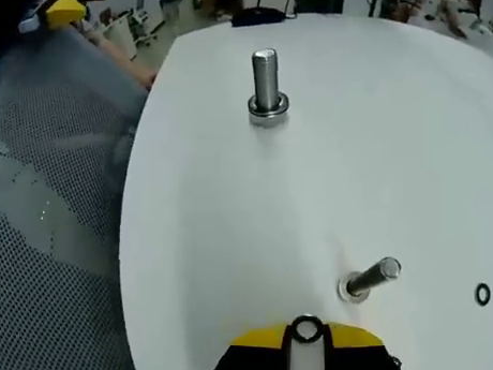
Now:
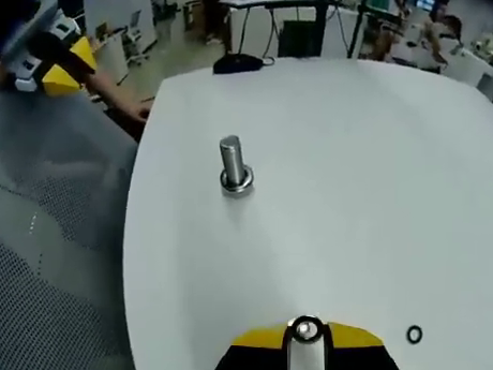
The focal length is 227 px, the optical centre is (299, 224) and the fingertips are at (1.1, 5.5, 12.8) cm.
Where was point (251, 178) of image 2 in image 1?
[285, 105]
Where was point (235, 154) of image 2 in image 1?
[269, 69]
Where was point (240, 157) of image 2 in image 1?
[275, 76]
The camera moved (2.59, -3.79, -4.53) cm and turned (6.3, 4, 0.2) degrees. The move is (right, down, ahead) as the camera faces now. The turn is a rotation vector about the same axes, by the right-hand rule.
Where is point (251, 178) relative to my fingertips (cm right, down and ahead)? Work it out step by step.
Match in image 1: (285, 105)
Lens distortion: too large to triangulate
Depth ≈ 23.8 cm
Right of the camera ≈ -5.2 cm
Down from the camera ≈ -5.0 cm
From the fingertips = (right, down, depth) - fingertips = (-5.2, -5.0, 23.8) - (1.1, 5.5, 12.8) = (-6.3, -10.5, 11.0) cm
Between the fingers? no
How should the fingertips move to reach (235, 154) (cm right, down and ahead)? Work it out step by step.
Match in image 1: (269, 69)
Lens distortion: too large to triangulate
Depth ≈ 20.2 cm
Right of the camera ≈ -6.1 cm
Down from the camera ≈ -6.6 cm
From the fingertips = (right, down, depth) - fingertips = (-6.1, -6.6, 20.2) - (1.1, 5.5, 12.8) = (-7.2, -12.1, 7.4) cm
Between the fingers? no
